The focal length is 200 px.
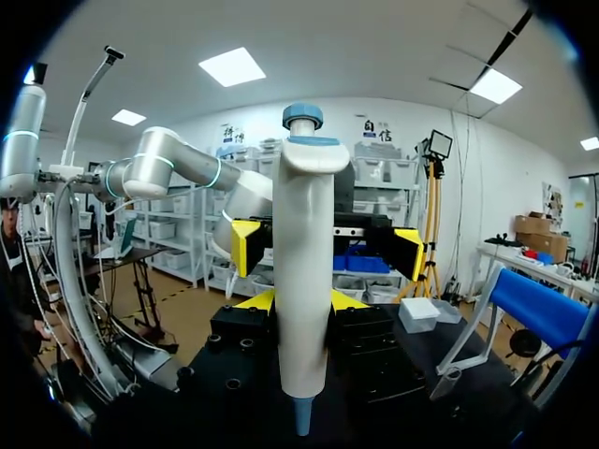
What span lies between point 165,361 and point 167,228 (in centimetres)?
247.7

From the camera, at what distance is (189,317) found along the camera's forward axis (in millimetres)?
1544

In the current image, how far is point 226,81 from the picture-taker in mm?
1851

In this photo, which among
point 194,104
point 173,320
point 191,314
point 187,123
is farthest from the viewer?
point 187,123

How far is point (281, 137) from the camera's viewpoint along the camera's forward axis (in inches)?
96.57

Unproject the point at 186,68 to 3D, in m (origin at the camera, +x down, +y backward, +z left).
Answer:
(-1.713, -1.459, 1.333)

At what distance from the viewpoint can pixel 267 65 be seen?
165.1cm

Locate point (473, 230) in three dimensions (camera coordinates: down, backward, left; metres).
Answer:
(0.163, -1.942, -2.307)

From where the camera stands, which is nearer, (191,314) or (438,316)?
(438,316)

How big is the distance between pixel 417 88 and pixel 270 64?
1.747 meters

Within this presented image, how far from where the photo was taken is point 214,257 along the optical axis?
2.475m

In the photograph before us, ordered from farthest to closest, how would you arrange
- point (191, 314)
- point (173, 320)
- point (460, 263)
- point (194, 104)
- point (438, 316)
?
point (194, 104) > point (460, 263) > point (191, 314) > point (173, 320) > point (438, 316)

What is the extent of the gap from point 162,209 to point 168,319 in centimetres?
174.3

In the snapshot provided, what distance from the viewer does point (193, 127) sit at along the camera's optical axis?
279.8 centimetres

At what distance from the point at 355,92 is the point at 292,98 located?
872 millimetres

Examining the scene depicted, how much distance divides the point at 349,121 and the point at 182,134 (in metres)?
2.849

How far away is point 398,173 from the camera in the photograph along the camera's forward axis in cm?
168.3

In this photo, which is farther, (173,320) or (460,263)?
(460,263)

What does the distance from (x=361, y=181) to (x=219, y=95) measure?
88.96 inches

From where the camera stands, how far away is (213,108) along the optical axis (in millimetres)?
2579

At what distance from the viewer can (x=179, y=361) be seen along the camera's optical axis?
0.931m

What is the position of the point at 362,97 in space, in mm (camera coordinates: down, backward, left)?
(-1612, -2194, -790)
